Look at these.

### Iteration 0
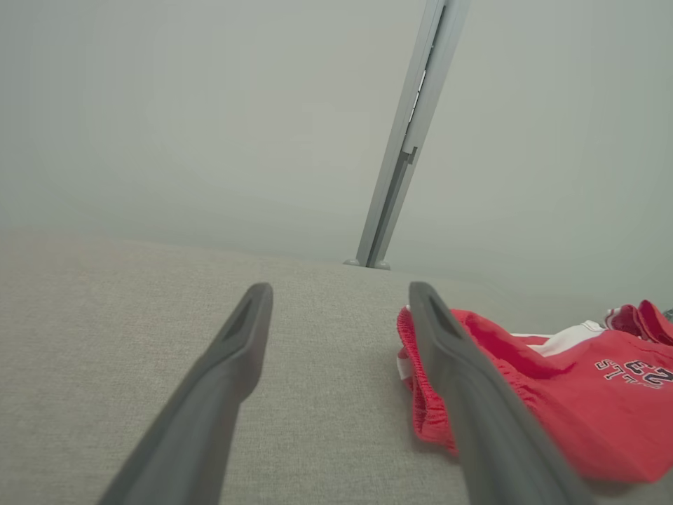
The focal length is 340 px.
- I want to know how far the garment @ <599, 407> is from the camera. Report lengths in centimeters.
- 25.0 centimeters.

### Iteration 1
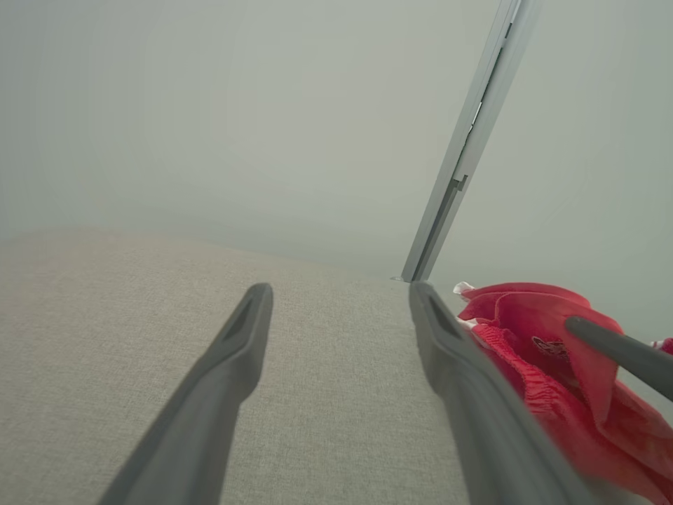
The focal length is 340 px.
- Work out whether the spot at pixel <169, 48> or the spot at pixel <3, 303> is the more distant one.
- The spot at pixel <169, 48>.
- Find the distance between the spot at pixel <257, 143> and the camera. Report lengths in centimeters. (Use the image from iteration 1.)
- 68.3 centimeters.
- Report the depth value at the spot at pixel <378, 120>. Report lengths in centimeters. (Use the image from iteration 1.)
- 67.2 centimeters.
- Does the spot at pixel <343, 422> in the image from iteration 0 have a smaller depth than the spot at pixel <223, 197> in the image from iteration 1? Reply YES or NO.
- YES.
